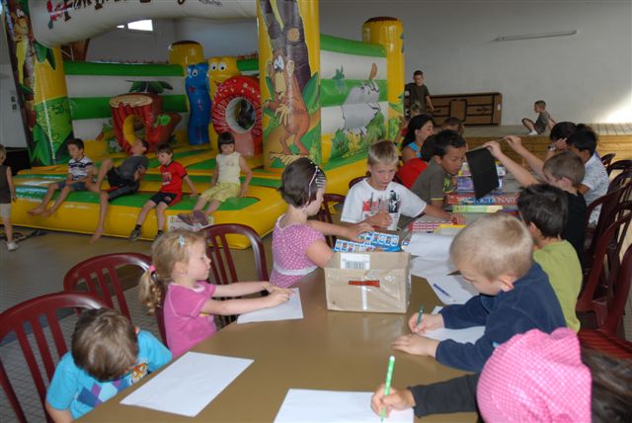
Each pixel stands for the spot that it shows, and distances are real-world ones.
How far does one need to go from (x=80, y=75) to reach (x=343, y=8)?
8.69m

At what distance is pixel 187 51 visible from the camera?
9.32 m

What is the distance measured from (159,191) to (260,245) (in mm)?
3219

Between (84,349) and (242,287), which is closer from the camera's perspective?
(84,349)

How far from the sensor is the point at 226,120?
6965 millimetres

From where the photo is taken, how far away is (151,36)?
14805mm

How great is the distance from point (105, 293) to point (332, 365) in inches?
39.8

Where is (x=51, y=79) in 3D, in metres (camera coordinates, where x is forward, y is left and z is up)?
(6.66, 3.59, 1.79)

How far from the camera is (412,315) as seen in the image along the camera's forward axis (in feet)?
5.22

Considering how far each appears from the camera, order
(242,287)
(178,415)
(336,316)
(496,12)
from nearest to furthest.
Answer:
(178,415) → (336,316) → (242,287) → (496,12)

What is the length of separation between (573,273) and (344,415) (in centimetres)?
100

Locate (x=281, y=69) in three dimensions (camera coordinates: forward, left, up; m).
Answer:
(5.36, 0.37, 1.55)

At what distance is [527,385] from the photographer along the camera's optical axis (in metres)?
0.70

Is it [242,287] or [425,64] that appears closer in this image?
[242,287]

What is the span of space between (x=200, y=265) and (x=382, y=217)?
1039 millimetres

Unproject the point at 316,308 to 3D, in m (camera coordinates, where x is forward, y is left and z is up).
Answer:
(1.68, 0.00, -0.33)

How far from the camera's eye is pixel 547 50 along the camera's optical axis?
482 inches

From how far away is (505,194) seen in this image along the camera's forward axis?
127 inches

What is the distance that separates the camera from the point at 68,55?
1017cm

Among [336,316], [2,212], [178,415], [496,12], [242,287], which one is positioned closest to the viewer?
[178,415]

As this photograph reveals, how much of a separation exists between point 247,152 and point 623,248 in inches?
184

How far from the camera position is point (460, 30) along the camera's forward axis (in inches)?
512

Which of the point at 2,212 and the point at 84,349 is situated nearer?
the point at 84,349
